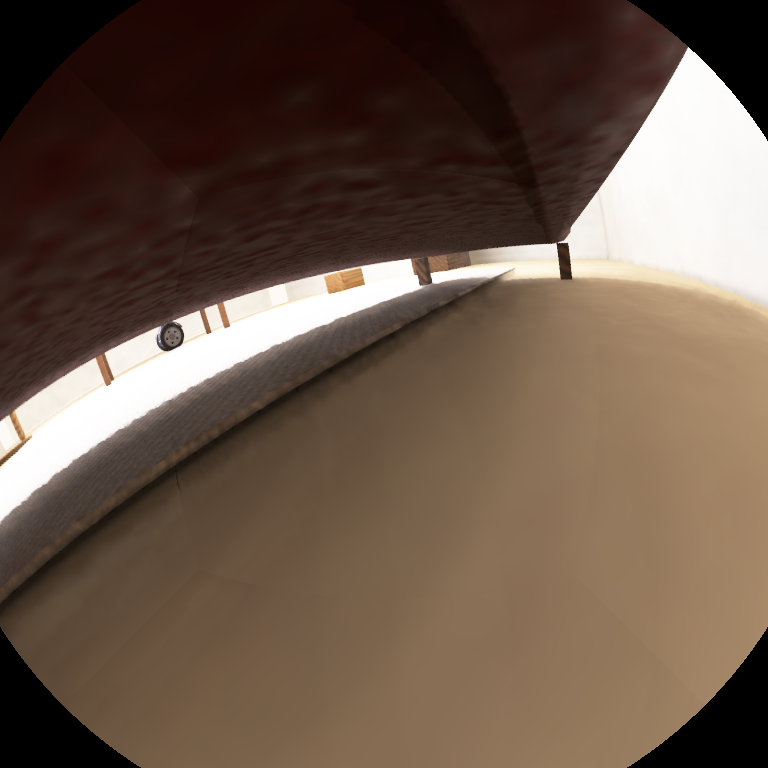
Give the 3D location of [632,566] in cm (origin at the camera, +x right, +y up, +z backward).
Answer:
(10.5, -7.7, -6.2)

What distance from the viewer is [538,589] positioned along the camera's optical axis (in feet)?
0.24

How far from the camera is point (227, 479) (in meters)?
0.19

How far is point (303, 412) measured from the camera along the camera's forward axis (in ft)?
0.90

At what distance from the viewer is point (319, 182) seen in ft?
0.23

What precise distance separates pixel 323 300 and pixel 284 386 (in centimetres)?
177.3

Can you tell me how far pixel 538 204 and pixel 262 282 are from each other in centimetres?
37.4

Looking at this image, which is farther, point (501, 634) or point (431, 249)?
point (431, 249)

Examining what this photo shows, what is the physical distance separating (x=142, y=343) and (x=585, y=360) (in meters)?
8.15

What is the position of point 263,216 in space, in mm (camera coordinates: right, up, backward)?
(-47, 65, -85)

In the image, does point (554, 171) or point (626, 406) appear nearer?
point (554, 171)

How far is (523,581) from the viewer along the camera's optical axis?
8.1cm

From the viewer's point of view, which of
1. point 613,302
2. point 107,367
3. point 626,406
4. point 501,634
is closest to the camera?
point 501,634

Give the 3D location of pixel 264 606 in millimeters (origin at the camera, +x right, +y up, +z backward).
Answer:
(-55, -103, -88)

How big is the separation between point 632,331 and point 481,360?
0.843 ft

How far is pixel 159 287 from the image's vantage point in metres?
0.12

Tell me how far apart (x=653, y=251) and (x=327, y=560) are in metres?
2.58

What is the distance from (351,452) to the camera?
19.4 cm

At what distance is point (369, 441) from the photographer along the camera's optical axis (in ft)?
0.67

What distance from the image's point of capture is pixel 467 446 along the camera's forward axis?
0.17m

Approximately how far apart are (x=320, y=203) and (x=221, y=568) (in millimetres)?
187

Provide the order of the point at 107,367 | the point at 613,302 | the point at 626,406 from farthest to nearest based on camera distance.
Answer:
the point at 107,367, the point at 613,302, the point at 626,406

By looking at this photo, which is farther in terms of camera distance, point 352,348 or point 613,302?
point 613,302
